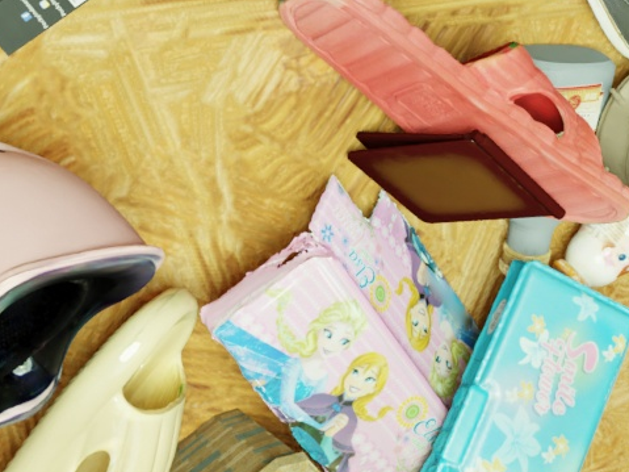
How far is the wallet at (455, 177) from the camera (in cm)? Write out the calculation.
Opposite edges: (348, 156), (563, 217)
True size ≈ 13.8 cm
Size in the image = √((563 − 348)² + (217 − 156)²) = 223 px
Focal length ≈ 1200 px
Depth = focal length × true size / size in the image = 1200 × 13.8 / 223 = 74.3 cm
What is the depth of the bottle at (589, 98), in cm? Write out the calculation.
Opposite edges: (570, 44), (547, 261)
True size ≈ 14.8 cm
Size in the image = √((570 − 547)² + (261 − 44)²) = 218 px
Depth = focal length × true size / size in the image = 1200 × 14.8 / 218 = 81.5 cm
